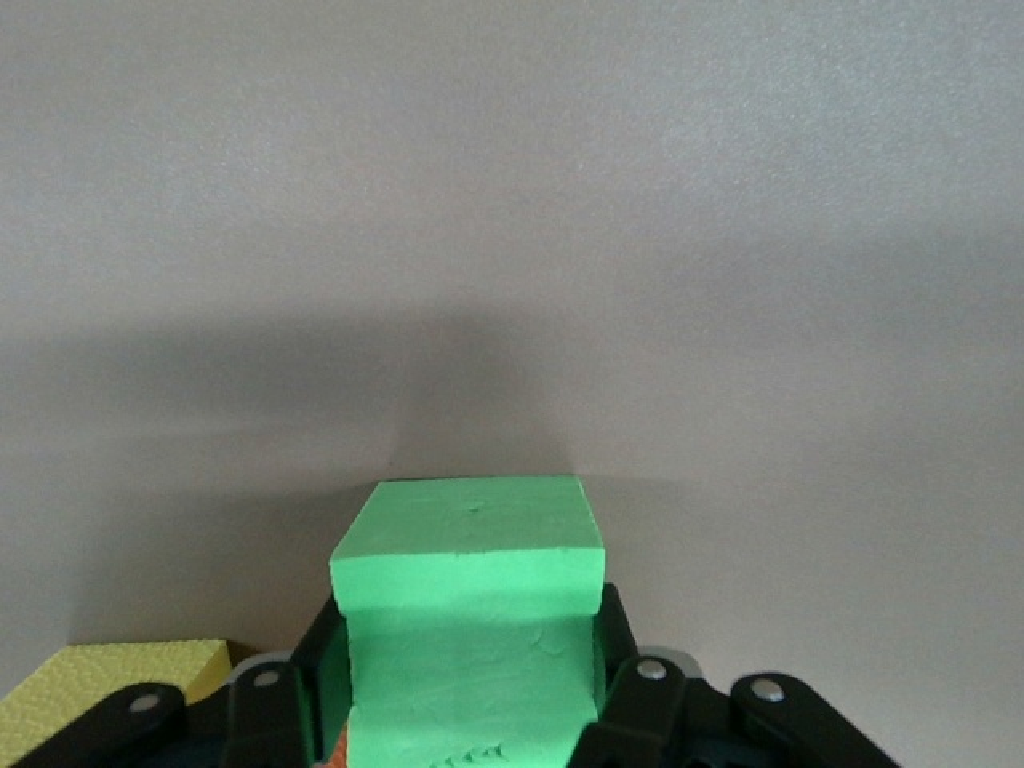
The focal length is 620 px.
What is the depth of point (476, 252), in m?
0.17
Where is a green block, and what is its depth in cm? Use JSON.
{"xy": [468, 580], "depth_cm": 13.3}
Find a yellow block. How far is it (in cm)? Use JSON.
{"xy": [80, 676], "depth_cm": 20.1}
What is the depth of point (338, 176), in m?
0.17
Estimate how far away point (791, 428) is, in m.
0.18
